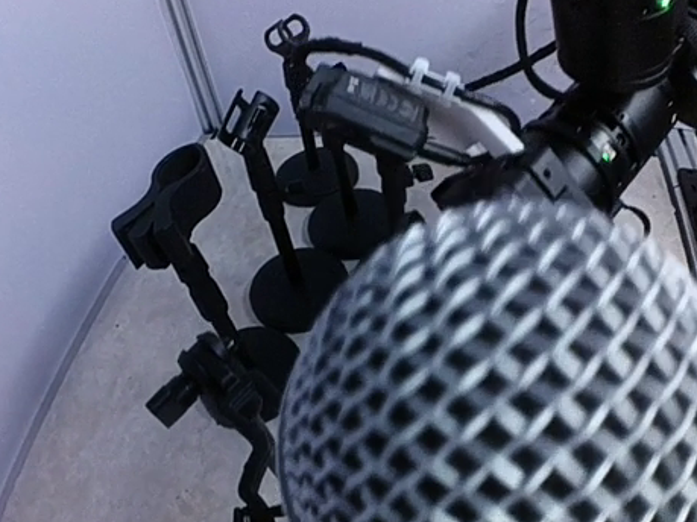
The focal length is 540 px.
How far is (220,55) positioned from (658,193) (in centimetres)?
69.9

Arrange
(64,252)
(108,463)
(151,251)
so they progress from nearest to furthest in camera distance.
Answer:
(151,251) → (108,463) → (64,252)

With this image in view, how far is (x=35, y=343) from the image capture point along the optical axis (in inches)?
21.82

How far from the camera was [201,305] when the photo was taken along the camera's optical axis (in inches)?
16.39

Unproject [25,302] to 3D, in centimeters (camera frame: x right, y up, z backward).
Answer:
(-37.1, -4.2, -53.9)

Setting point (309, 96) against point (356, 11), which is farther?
point (356, 11)

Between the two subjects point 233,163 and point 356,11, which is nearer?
point 356,11

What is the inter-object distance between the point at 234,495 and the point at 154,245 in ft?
0.791

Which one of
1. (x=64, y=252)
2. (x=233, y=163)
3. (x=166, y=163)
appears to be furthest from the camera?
(x=233, y=163)

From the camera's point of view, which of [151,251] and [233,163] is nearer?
[151,251]

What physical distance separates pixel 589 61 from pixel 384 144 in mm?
98

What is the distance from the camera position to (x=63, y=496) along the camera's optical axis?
18.11 inches

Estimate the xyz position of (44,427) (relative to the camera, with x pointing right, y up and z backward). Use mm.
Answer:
(-347, -181, -521)

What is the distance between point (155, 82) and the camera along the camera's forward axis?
75.1cm

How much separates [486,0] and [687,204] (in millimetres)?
383

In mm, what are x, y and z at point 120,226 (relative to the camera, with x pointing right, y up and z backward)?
(-156, 25, -346)

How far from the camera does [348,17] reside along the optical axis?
736mm

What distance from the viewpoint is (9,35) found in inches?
18.78

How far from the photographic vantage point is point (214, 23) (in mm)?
787

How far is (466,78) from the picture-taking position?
2.505ft

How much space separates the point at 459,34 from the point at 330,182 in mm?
288

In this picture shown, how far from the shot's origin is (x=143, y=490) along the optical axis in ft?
1.499

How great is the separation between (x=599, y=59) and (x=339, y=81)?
0.364ft
